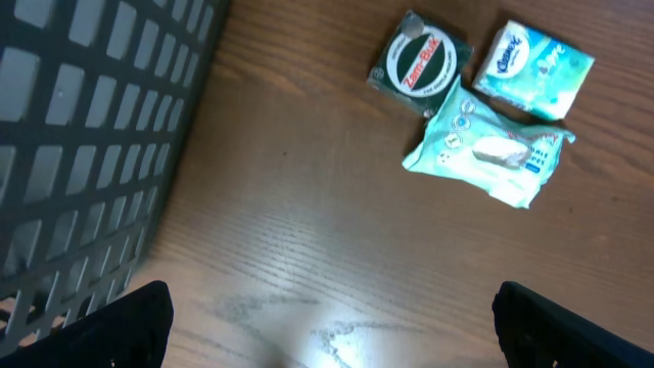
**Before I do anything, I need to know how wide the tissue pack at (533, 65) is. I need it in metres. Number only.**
0.07

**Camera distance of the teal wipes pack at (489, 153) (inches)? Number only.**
11

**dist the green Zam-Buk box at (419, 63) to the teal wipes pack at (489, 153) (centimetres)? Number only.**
9

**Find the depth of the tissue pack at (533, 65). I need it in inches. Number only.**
10

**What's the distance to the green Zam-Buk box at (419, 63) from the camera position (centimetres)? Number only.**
27

